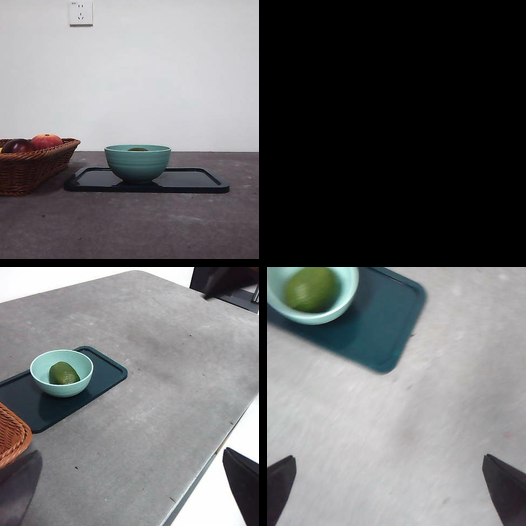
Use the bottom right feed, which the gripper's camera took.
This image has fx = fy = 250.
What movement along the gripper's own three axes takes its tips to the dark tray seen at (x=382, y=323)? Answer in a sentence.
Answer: The move is 0.011 metres to the left, 0.043 metres up and 0.306 metres forward.
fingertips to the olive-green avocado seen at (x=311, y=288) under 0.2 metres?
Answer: No
